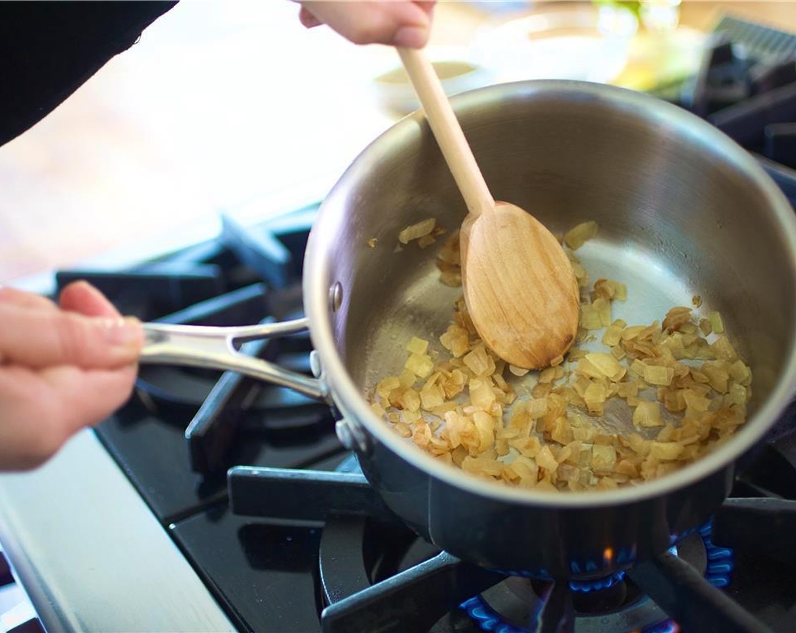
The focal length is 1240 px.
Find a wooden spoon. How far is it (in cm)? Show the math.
Position in the image: (501, 248)
Endpoints: (412, 50), (551, 363)
Apparent size = √((551 − 412)² + (363 − 50)²) = 342 px
Actual size ≈ 17.7 cm
Distance = focal length × actual size ÷ apparent size = 1240 × 17.7 ÷ 342 = 64.2 cm
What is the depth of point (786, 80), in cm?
83.4
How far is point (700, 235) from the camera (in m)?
0.652
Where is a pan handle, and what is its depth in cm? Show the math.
Position in the image: (226, 352)
Endpoints: (144, 333), (319, 372)
Apparent size = √((319 − 144)² + (372 − 333)²) = 179 px
Actual size ≈ 7.3 cm
Distance = focal length × actual size ÷ apparent size = 1240 × 7.3 ÷ 179 = 50.6 cm
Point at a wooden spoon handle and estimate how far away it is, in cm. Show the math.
Position in the image: (448, 131)
Endpoints: (409, 48), (484, 211)
Apparent size = √((484 − 409)² + (211 − 48)²) = 179 px
Actual size ≈ 8.7 cm
Distance = focal length × actual size ÷ apparent size = 1240 × 8.7 ÷ 179 = 60.3 cm
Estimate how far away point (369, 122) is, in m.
0.928
